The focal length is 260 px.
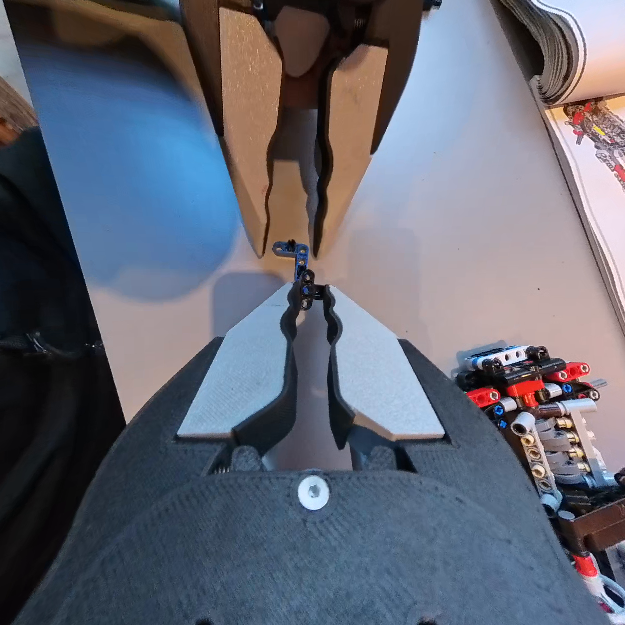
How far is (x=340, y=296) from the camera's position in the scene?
0.122 m

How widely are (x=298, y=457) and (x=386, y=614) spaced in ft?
0.436

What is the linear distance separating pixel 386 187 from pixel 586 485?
8.53 inches

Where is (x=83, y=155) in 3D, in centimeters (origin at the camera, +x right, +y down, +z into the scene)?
(-15.2, -10.4, 17.4)

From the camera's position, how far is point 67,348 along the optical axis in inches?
7.55

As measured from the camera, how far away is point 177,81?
0.626 feet

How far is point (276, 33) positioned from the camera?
0.118 meters

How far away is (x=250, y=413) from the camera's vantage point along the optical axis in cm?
6.8

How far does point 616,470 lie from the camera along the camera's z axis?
180 millimetres

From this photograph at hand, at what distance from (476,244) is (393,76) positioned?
0.129 meters

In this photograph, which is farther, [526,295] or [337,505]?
[526,295]

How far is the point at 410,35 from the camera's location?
0.113 m

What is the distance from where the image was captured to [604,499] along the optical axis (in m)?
0.128

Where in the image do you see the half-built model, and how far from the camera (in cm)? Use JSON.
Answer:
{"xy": [534, 406], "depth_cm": 15.3}

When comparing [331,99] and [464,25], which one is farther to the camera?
[464,25]

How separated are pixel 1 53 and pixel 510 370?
1.683 m

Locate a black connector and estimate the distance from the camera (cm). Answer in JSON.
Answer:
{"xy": [306, 291], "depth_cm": 14.8}

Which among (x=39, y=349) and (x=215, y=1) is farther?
(x=39, y=349)

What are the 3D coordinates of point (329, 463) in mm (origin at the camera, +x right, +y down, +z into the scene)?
(11, 93, 161)
